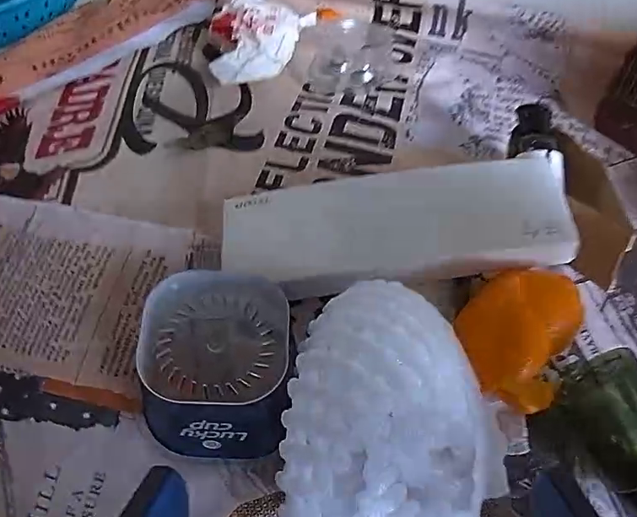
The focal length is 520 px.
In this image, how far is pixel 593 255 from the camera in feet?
0.743

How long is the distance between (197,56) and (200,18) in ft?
0.195

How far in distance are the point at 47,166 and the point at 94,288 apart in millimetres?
101

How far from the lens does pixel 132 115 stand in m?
0.305

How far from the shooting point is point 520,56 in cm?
38.6

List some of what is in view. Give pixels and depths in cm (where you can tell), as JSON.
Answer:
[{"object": "white foam fruit net", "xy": [387, 437]}, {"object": "blue Lucky cup tub", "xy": [214, 374], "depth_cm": 16.6}, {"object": "orange peel", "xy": [518, 327], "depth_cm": 18.3}, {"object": "long white box", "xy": [400, 226], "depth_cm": 21.3}, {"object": "crumpled wrapper", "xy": [252, 36], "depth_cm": 31.1}]

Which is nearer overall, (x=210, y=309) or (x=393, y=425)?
(x=393, y=425)

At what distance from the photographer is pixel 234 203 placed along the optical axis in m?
0.234

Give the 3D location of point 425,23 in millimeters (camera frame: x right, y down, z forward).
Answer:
(84, -199, 396)

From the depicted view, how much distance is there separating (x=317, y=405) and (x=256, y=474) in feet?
0.264

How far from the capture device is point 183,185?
0.887 feet

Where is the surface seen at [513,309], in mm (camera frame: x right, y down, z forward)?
(74, 18, 187)

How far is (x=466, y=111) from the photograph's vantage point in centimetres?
34.0

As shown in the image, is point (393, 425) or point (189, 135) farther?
point (189, 135)

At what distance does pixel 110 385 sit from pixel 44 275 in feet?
0.237

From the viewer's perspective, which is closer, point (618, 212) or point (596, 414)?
point (596, 414)

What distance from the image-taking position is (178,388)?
0.161m

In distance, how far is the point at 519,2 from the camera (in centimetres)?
36.8
